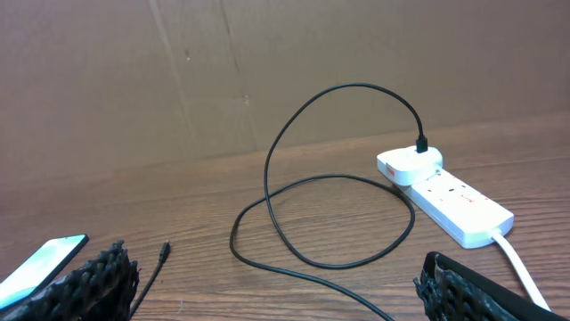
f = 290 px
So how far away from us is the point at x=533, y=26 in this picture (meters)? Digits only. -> 0.495
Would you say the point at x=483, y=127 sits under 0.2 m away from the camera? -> Nope
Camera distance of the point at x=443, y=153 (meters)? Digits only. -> 0.485
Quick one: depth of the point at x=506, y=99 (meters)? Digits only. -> 0.550
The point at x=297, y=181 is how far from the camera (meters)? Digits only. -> 0.495
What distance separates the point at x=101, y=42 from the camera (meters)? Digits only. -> 0.605
